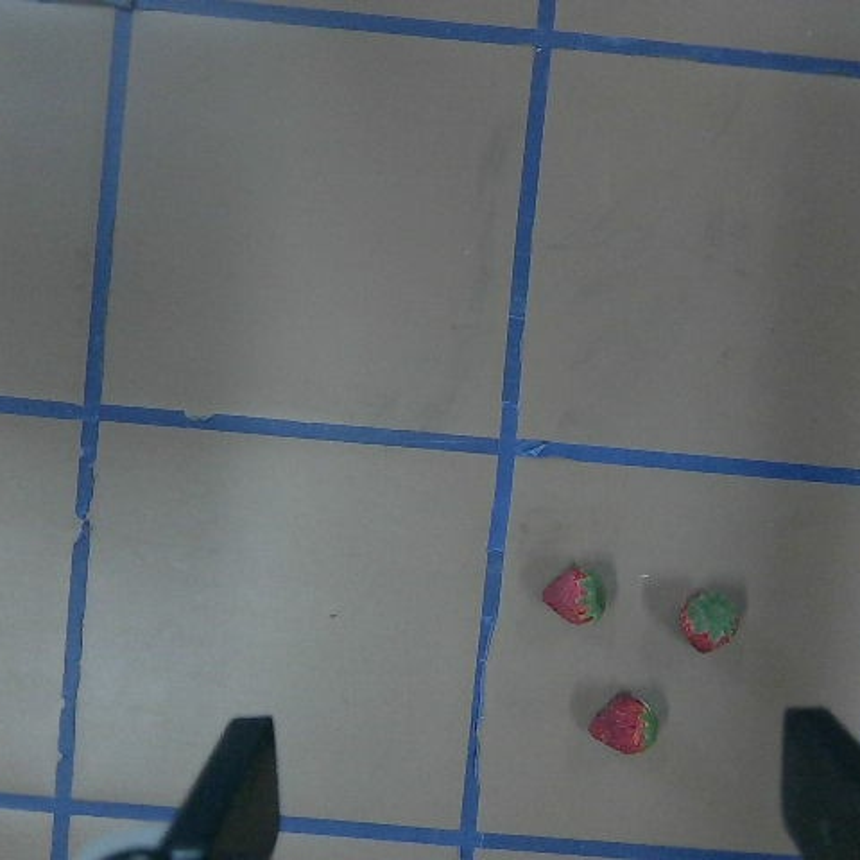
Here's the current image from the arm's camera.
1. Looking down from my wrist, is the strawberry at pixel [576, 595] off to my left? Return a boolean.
false
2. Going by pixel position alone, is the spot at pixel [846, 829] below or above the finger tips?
In the photo, the spot at pixel [846, 829] is below the finger tips.
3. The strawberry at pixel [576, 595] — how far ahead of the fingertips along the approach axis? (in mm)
The strawberry at pixel [576, 595] is 301mm ahead.
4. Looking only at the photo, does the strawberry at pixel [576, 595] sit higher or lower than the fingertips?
The strawberry at pixel [576, 595] is higher in the photo.
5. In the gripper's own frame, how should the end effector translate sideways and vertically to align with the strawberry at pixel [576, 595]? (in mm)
Go 49mm to the right and 65mm down.
